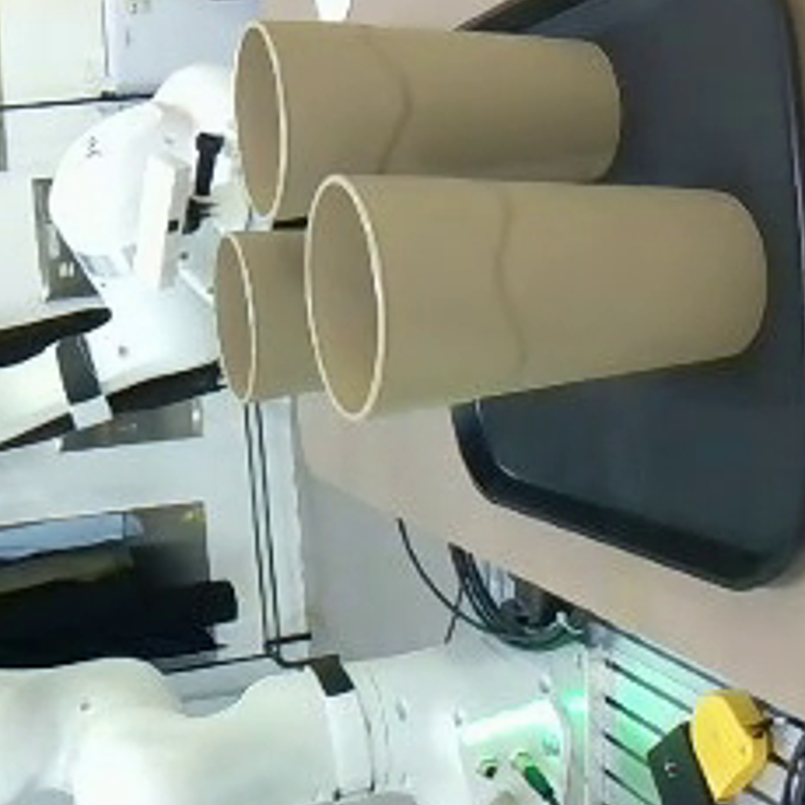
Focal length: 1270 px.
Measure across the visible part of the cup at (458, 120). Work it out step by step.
Physical size: about 17.1 cm
Edge pixels: (236, 120), (621, 120)
Apparent size = 621 - 236 = 385 px
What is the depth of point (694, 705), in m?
0.798
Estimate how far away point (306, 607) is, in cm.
425.8
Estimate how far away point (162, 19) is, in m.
4.059
